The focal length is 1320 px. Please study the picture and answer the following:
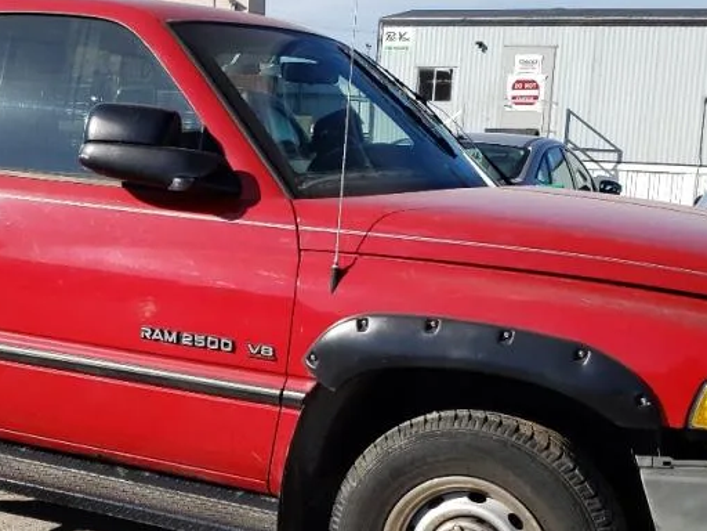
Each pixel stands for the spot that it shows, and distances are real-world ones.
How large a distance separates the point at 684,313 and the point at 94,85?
6.90 ft

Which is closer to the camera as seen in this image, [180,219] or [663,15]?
[180,219]

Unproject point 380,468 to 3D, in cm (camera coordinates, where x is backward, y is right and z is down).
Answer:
(-389, 8, 60)

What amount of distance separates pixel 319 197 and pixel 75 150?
0.88 metres

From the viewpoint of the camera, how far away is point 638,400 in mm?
3601

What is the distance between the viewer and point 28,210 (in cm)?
433

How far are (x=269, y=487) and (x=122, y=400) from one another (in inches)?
22.2

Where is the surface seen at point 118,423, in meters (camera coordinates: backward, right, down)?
(-4.24, -0.77, 0.52)

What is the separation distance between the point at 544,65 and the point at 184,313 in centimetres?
2690

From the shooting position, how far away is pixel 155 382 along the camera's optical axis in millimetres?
4138

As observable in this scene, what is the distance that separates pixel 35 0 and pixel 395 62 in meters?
27.0

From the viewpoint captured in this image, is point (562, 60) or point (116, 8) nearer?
point (116, 8)

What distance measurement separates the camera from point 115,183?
4274 millimetres

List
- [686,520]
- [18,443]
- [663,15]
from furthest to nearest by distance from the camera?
[663,15], [18,443], [686,520]

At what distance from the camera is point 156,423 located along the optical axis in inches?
164

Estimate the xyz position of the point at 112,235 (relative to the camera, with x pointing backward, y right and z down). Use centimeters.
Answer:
(-420, -78, -10)

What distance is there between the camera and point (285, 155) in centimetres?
428

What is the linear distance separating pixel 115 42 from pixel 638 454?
7.20ft

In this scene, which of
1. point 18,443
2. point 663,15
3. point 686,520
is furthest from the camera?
point 663,15

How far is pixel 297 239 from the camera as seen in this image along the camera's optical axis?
4.01 meters

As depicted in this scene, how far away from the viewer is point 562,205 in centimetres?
444

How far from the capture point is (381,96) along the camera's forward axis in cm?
508
